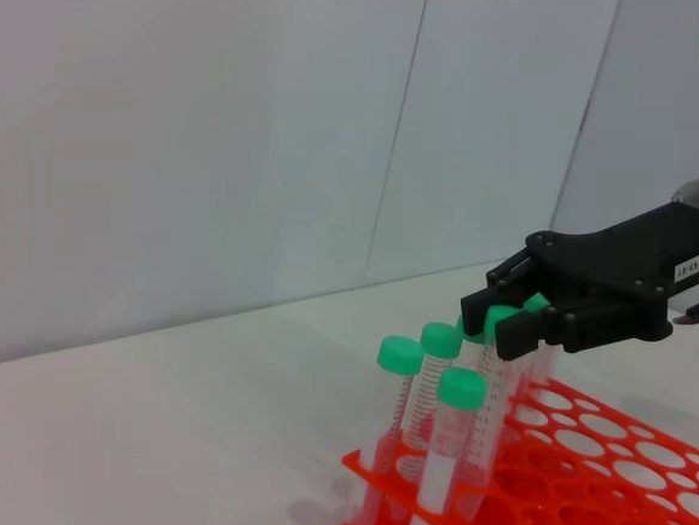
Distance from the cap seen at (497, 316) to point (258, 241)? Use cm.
Roughly 30.3 cm.
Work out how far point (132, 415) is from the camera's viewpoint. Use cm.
46.1 cm.
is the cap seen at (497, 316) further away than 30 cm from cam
Yes
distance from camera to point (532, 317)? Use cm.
Point (532, 317) sits about 35.1 cm away.
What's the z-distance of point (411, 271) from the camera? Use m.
The camera is 0.822 m from point (411, 271).
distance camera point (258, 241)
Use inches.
Point (258, 241) sits about 24.8 in away.
